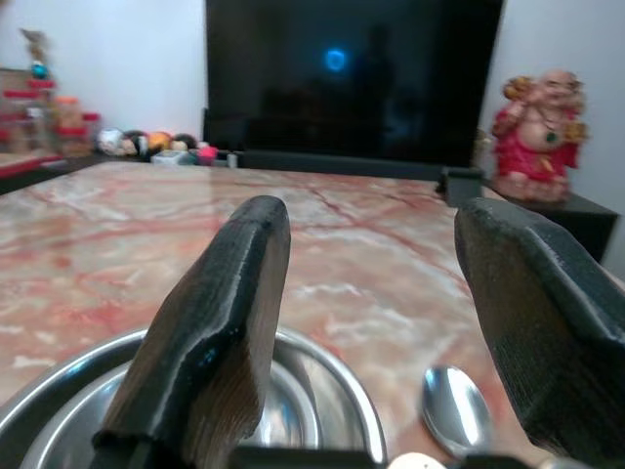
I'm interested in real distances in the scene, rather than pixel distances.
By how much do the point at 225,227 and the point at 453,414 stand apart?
0.267 m

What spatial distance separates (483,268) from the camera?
84 mm

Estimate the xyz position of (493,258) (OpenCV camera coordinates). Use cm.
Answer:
(3.6, 0.5, 7.8)

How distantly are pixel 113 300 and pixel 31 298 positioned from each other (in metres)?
0.087

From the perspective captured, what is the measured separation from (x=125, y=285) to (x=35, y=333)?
105 millimetres

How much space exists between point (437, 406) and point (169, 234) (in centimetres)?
45.9

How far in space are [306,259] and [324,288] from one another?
88 mm

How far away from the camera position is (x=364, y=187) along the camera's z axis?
3.945ft

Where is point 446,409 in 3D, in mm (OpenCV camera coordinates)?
(95, 128, 283)

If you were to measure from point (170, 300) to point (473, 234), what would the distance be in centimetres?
6.5

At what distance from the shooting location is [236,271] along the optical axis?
0.063 metres

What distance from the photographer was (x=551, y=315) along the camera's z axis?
6.1cm

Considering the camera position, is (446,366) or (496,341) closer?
(496,341)

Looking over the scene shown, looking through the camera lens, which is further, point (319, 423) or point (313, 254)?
point (313, 254)

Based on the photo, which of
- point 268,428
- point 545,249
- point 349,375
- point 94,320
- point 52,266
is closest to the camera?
point 545,249

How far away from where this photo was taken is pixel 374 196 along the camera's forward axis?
1.037 meters

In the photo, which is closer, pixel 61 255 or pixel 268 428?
pixel 268 428

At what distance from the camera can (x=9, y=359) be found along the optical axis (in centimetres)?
31.3

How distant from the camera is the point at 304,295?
449 mm

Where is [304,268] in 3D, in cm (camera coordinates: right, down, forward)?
(-1.3, 4.9, 52.0)

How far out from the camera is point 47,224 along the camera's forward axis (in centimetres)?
63.4

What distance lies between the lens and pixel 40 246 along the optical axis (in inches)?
21.72

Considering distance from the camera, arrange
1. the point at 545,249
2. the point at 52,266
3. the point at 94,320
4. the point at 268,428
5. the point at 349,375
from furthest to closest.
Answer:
the point at 52,266 > the point at 94,320 > the point at 349,375 > the point at 268,428 > the point at 545,249
